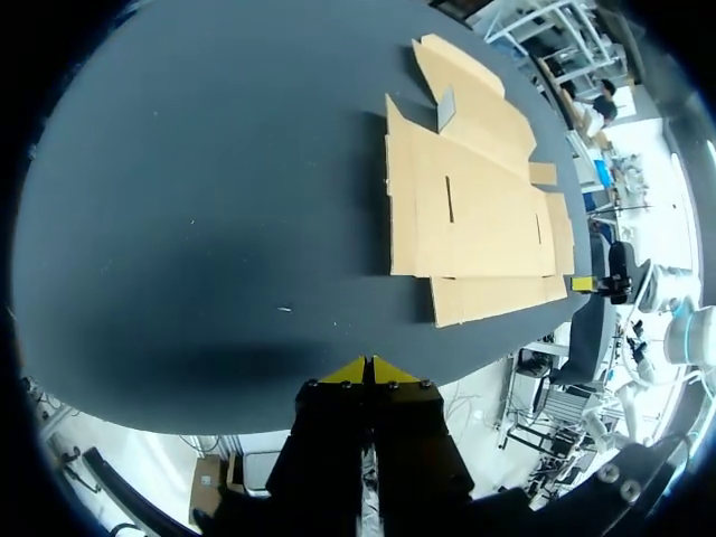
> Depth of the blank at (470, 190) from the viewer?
Estimated at 0.205 m.
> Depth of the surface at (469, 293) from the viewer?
Estimated at 0.194 m.
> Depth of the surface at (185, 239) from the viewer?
Estimated at 0.106 m.
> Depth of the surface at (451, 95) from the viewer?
Estimated at 0.153 m.
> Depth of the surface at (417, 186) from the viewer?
Estimated at 0.176 m.
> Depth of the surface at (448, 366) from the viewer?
Estimated at 0.187 m.
